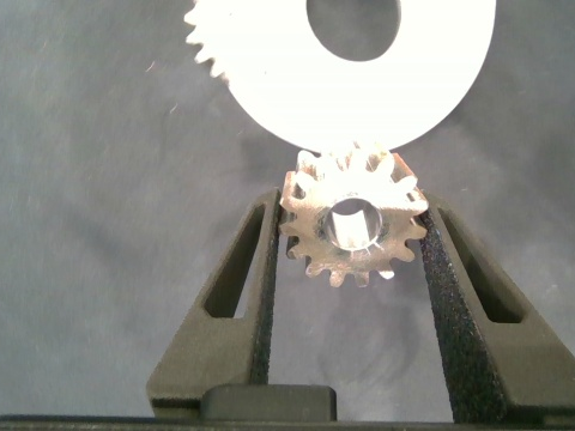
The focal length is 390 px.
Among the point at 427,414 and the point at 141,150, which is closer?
the point at 141,150

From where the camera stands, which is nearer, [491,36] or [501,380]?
[501,380]

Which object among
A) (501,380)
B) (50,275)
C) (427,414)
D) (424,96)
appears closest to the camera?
(501,380)

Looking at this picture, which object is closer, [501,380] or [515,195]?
[501,380]

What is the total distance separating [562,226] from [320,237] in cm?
19.0

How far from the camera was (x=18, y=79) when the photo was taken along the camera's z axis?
20.0 centimetres

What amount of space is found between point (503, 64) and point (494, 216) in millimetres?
84

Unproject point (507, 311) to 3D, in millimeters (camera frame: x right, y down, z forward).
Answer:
(47, 20, 79)

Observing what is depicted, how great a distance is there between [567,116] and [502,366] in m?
0.204

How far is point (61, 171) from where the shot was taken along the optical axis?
0.209 m

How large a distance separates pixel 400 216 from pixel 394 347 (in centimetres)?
15.4

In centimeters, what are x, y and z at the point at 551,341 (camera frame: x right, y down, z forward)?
(4.9, 2.4, 6.9)

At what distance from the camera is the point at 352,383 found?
0.235 m

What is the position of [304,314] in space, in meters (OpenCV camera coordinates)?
(0.011, 0.058, 0.226)

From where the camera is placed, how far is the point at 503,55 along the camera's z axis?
201mm

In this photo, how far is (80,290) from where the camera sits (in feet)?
0.723

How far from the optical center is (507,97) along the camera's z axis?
0.673 feet

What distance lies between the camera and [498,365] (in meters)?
0.065

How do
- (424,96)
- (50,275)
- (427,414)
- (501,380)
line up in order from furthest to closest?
(427,414) → (50,275) → (424,96) → (501,380)

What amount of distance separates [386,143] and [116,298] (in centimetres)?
16.9

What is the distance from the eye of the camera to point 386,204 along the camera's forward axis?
0.341ft

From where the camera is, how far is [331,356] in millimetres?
232
